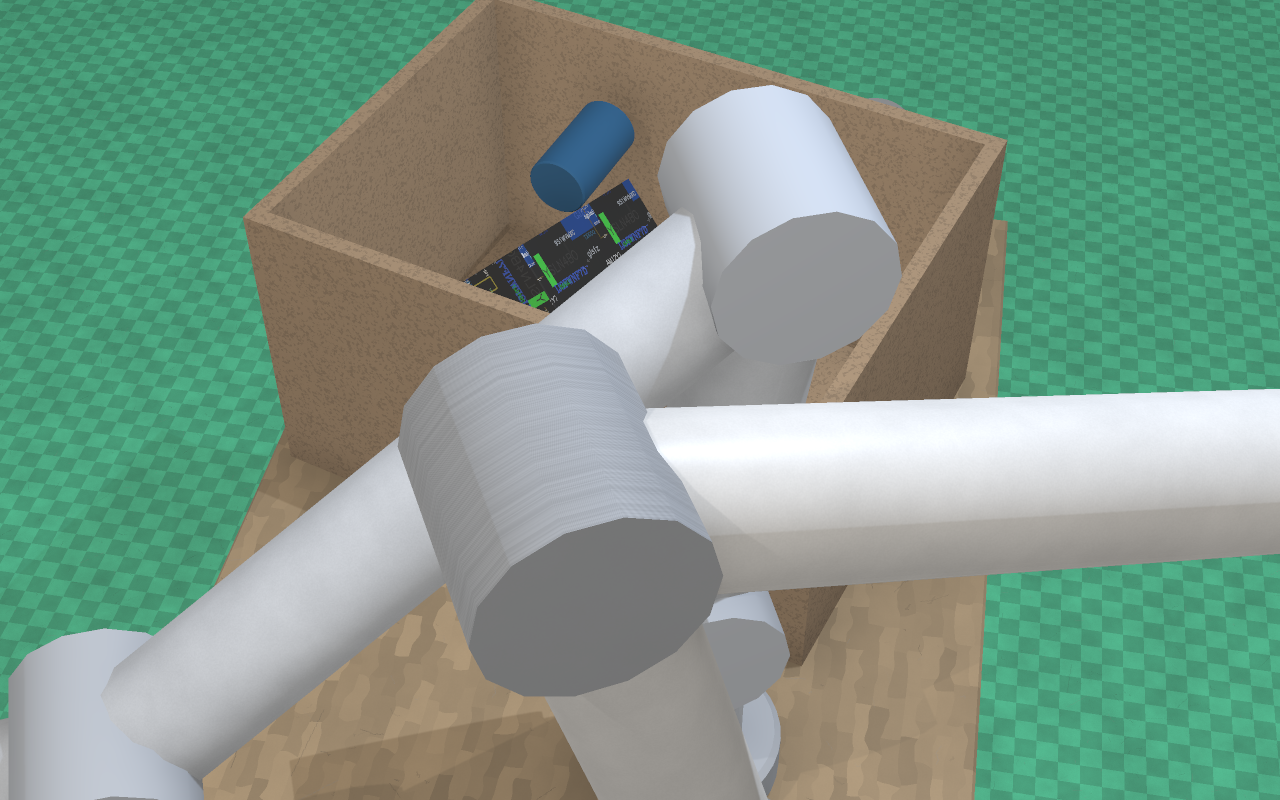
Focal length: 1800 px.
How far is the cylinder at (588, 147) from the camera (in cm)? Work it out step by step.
Actual size ~ 8.6 cm
Endpoints: (545, 201), (619, 110)
Size in pixels = sqrt((619 - 545)**2 + (201 - 110)**2) = 117 px
Depth = focal length * actual size / size in pixels = 1800 * 8.6 / 117 = 132.3 cm
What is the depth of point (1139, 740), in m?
1.973
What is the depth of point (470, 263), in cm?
141.9
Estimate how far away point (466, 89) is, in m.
1.317
